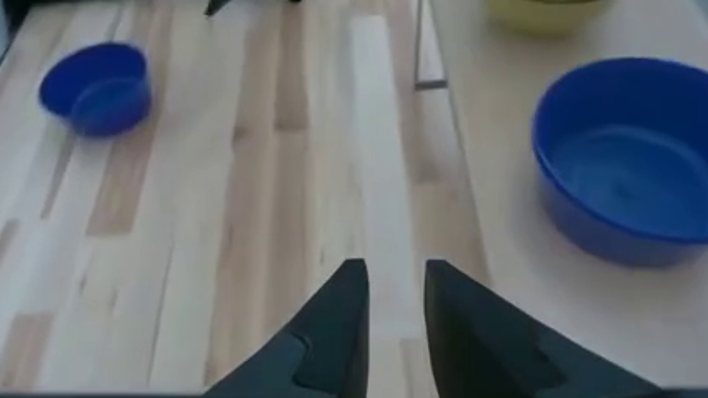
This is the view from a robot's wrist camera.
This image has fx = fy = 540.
est. distance the spot at <185, 243> to the spot at <330, 4> (centimetres):
38
the spot at <548, 252> z distance from camera (centimetres):
30
closest to lens, the spot at <185, 243> or the shelf at <558, 307>:
shelf at <558, 307>
proximity winner the spot at <388, 180> vs the spot at <578, 4>:
spot at <578, 4>
the spot at <330, 4> camera depth (centimetres):
70
farther of the spot at <523, 27> and the spot at <672, 137>:
spot at <523, 27>
